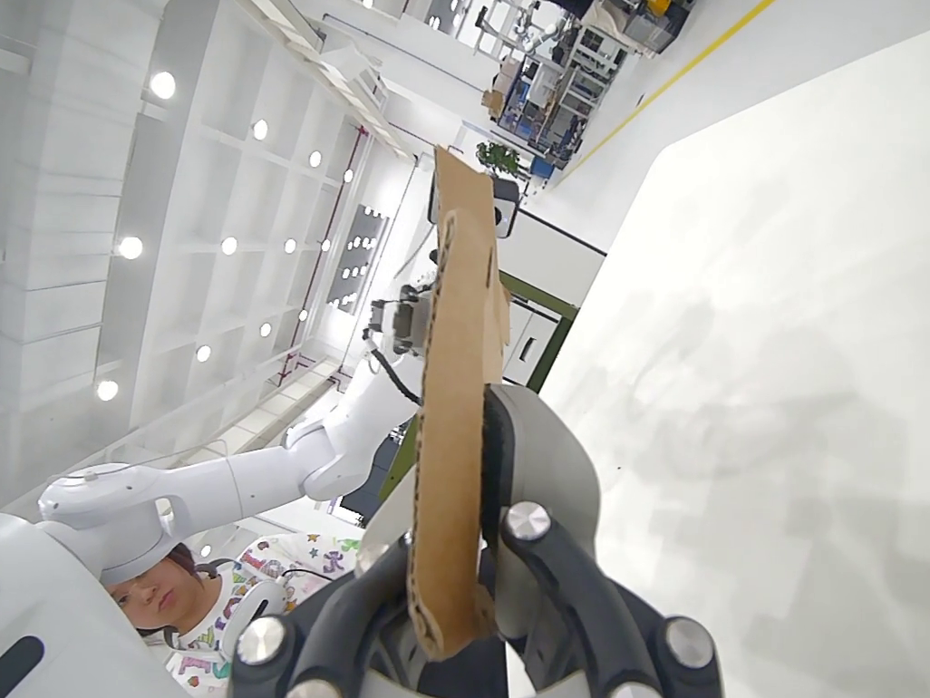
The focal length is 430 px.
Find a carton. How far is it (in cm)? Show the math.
Position in the image: (454, 362)
Edges: (445, 657), (474, 170)
Span in pixels = sqrt((474 - 445)**2 + (657 - 170)**2) = 488 px
Real span ~ 11.1 cm
Depth = focal length * real span / span in pixels = 430 * 11.1 / 488 = 9.8 cm
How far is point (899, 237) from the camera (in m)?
0.201
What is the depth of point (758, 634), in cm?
20.0
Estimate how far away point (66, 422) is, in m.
4.018
